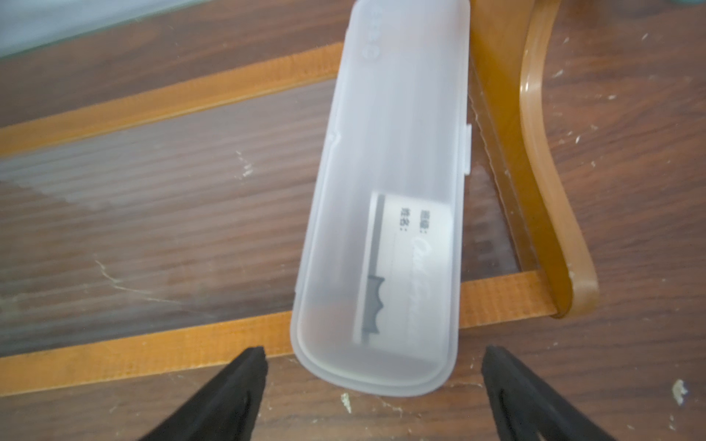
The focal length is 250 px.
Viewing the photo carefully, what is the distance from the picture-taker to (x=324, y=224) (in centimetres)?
13.1

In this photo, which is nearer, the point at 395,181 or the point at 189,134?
the point at 395,181

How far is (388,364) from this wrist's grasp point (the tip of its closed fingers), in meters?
0.018

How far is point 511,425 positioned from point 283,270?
0.432ft

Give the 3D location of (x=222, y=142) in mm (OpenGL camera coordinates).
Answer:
(-113, 59, -199)

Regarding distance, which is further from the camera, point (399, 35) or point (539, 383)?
point (399, 35)

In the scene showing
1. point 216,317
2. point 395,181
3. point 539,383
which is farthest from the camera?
point 216,317

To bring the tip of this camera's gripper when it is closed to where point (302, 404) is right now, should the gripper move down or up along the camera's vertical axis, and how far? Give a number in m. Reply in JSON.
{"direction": "down", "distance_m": 0.048}

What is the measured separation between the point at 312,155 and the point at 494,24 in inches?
5.25

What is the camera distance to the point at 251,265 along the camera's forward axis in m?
0.164

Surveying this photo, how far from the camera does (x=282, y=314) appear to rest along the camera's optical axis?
0.136 m

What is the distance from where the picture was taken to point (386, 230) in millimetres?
123

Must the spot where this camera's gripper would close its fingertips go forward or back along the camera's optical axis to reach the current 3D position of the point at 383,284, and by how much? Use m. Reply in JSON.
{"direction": "forward", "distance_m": 0.021}

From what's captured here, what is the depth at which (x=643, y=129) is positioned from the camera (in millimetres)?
161

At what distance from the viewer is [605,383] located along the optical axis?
0.415ft

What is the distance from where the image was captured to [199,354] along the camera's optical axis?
0.440 ft

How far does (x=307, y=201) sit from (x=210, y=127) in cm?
11.2

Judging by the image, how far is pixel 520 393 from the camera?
0.224ft

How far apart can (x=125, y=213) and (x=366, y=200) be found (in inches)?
7.78

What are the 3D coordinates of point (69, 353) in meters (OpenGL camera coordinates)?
(-0.172, -0.073, -0.145)

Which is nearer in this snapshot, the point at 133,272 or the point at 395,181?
the point at 395,181

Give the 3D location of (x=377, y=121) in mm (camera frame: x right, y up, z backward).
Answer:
(10, 54, -143)

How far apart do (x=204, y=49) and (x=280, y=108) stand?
0.133 meters

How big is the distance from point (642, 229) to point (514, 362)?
0.138m

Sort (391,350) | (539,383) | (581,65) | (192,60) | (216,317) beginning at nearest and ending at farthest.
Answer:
(539,383) → (391,350) → (216,317) → (581,65) → (192,60)

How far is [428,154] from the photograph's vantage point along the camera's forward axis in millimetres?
131

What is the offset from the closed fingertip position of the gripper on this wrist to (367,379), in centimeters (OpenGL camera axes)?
(0.2, -1.4, -1.2)
